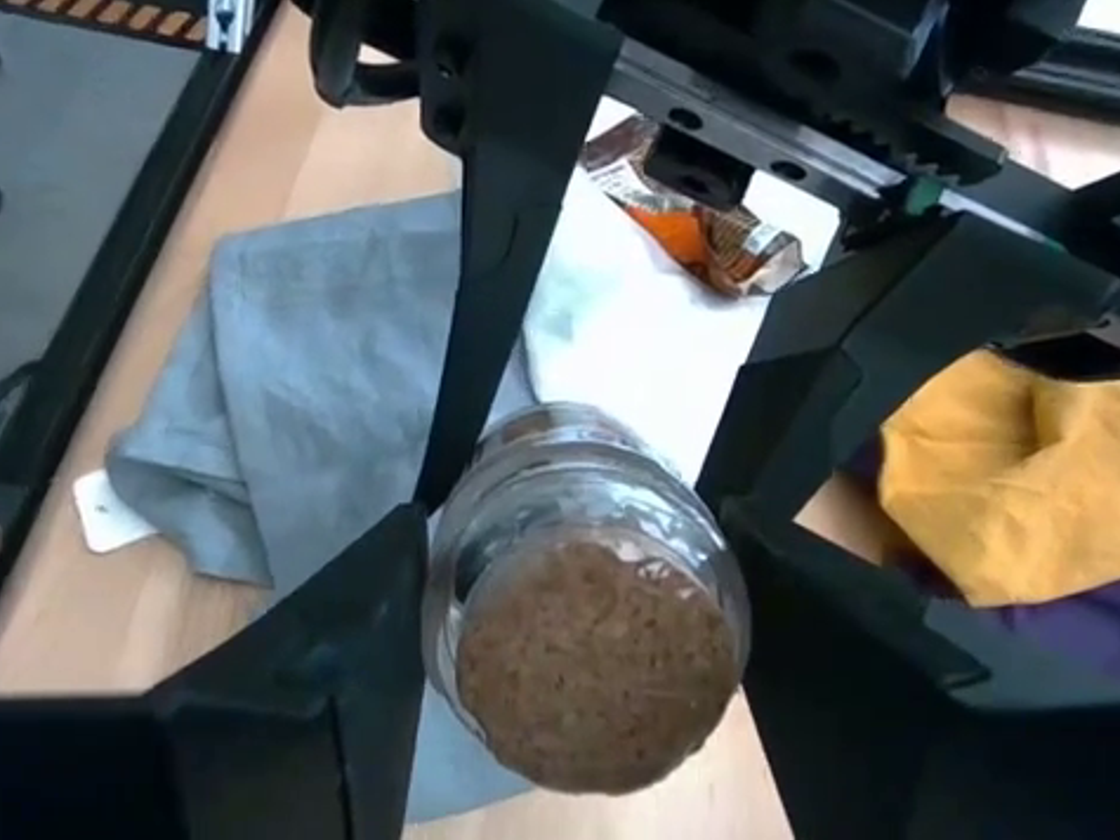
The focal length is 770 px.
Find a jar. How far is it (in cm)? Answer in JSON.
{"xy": [583, 588], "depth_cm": 7.9}
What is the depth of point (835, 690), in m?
0.072
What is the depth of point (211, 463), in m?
0.294
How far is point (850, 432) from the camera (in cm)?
12.3
